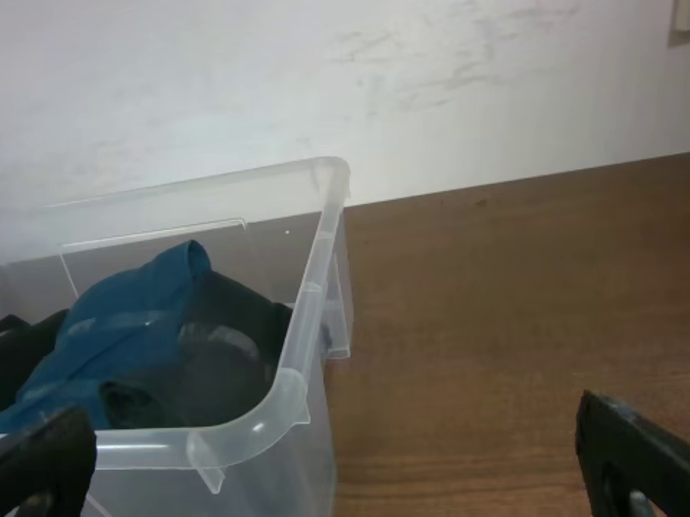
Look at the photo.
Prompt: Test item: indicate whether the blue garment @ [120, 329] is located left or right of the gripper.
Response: Left.

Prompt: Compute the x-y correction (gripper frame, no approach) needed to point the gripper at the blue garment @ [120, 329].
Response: 142mm left / 116mm down.

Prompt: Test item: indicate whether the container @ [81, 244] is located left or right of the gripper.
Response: Left.

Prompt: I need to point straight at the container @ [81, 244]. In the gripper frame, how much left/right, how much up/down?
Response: 227mm left / 103mm down.

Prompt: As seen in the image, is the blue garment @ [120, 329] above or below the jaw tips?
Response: Above.

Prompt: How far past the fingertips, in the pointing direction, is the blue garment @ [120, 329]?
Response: Roughly 210mm.

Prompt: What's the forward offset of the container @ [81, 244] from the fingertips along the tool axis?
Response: Roughly 336mm.

